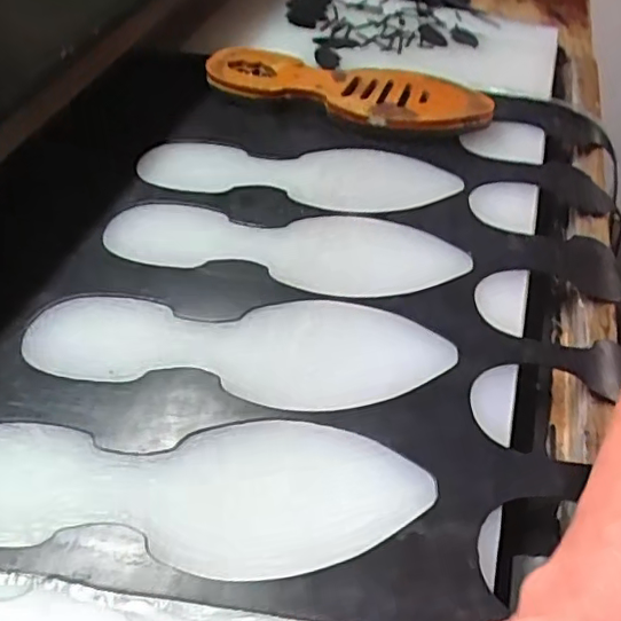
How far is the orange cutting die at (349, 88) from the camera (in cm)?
65.4
